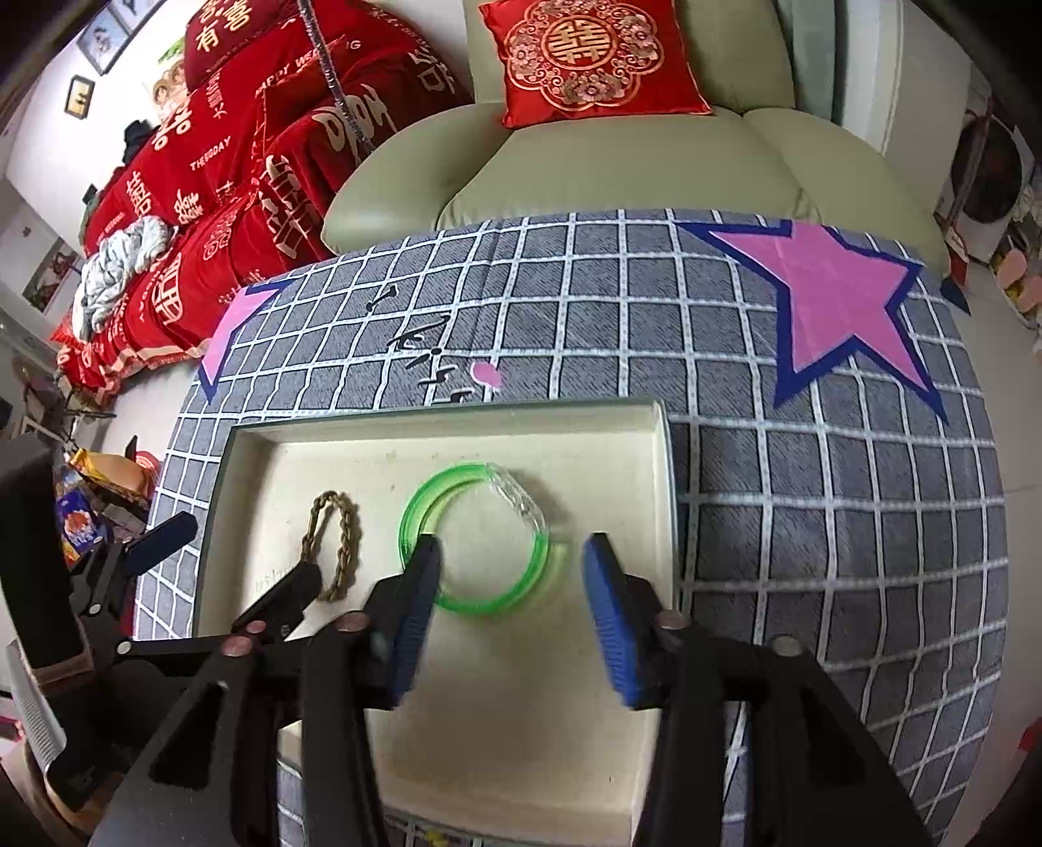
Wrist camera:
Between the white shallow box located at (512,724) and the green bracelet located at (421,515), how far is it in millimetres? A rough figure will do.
About 119 mm apart.

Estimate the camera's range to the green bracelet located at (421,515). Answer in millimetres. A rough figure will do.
Close to 208 mm.

